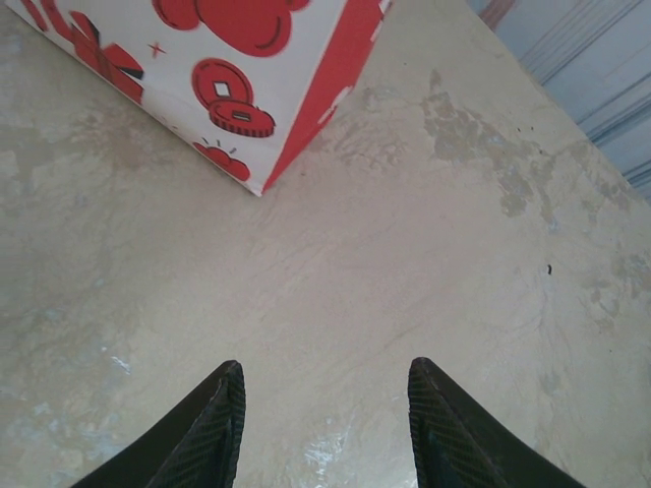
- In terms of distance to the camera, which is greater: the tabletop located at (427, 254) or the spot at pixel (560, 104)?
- I'd go with the spot at pixel (560, 104).
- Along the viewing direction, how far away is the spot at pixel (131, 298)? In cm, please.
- Approximately 22 centimeters.
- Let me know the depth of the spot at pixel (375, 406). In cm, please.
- 25 centimeters or so.
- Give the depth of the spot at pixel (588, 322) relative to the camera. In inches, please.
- The spot at pixel (588, 322) sits about 14 inches away.
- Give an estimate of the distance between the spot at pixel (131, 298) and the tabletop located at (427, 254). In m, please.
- Around 0.21 meters, point to point.
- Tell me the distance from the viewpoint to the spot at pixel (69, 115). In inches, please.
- Approximately 10 inches.
